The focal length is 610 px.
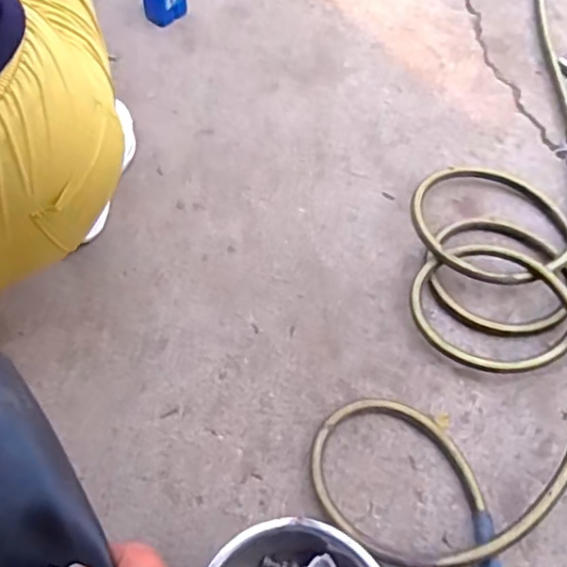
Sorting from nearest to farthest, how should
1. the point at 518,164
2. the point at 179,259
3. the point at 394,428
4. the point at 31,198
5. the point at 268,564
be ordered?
the point at 31,198, the point at 268,564, the point at 394,428, the point at 179,259, the point at 518,164

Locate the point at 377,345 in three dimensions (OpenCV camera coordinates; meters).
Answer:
(0.113, 0.074, 0.748)

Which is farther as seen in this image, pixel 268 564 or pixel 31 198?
pixel 268 564

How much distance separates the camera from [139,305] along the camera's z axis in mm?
748

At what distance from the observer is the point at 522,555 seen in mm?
651

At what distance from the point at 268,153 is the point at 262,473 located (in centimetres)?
45.4

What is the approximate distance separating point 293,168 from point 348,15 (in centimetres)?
35.9

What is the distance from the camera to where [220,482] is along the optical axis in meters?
0.658

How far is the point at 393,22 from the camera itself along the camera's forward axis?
1.041 metres

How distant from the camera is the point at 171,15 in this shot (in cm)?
100.2

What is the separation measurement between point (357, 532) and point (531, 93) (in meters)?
0.714

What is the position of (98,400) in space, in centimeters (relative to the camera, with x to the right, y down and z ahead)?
(-21.1, 13.3, 68.5)

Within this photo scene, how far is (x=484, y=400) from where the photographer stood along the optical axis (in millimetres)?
728

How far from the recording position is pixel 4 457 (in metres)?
0.264

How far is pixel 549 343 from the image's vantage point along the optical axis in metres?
0.754

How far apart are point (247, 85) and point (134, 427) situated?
1.839ft

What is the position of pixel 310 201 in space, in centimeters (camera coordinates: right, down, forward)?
(3.6, -11.5, 84.5)

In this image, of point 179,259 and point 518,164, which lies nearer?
point 179,259

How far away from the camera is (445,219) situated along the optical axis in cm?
83.2

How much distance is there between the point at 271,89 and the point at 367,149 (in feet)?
0.620

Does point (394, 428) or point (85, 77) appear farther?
point (394, 428)

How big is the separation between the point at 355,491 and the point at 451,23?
79.4 cm

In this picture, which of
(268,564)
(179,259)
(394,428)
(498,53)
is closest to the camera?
(268,564)
